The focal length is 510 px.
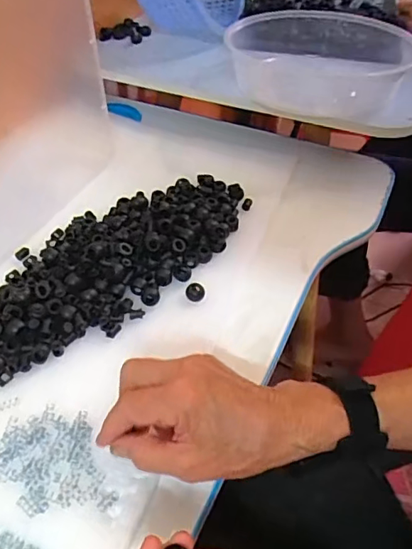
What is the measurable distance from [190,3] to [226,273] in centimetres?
44.6

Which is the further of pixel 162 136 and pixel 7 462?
pixel 162 136

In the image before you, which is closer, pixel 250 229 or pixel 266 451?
pixel 266 451

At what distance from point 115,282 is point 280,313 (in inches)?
6.28

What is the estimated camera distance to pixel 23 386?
41.6 centimetres

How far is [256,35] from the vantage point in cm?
75.9

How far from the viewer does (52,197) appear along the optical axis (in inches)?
24.28

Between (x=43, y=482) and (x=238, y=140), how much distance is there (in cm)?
50.6

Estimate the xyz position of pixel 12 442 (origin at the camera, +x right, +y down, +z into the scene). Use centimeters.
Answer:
(-14.5, 12.5, 38.1)

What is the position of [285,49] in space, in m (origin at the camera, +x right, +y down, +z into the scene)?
(0.119, -0.338, 0.770)

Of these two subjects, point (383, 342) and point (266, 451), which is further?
point (383, 342)

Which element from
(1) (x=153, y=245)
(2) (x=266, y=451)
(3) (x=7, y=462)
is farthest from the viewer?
(1) (x=153, y=245)

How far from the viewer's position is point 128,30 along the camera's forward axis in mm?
833

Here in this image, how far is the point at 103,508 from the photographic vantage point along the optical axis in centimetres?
35.7

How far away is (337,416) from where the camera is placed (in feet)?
1.107

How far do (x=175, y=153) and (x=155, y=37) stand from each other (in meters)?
0.280

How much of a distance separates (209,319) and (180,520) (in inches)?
6.98

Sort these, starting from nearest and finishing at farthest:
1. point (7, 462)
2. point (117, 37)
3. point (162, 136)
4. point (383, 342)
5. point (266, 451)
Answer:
point (266, 451) → point (7, 462) → point (162, 136) → point (117, 37) → point (383, 342)

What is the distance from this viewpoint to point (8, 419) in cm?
39.5

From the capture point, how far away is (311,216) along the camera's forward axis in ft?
1.980

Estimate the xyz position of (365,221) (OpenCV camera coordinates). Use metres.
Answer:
(0.184, -0.061, 0.603)

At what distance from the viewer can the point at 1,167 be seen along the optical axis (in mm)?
598

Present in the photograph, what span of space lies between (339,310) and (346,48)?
21.03 inches
